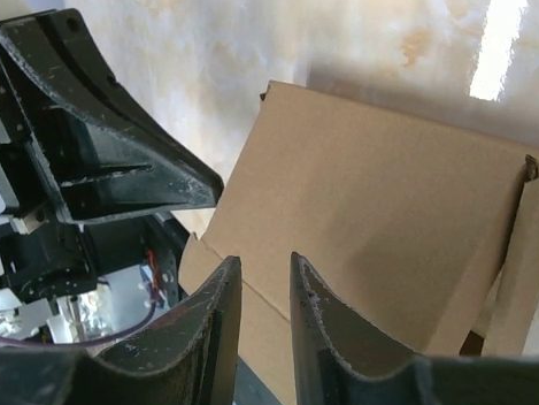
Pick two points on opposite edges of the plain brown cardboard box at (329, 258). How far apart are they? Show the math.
Actual span ≈ 13.7 cm
Edges: (208, 228), (533, 311)
Span in the image = √((533 - 208)² + (311 - 228)²) = 335 px
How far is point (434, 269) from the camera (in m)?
0.130
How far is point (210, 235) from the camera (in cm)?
21.5
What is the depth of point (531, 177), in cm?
12.2
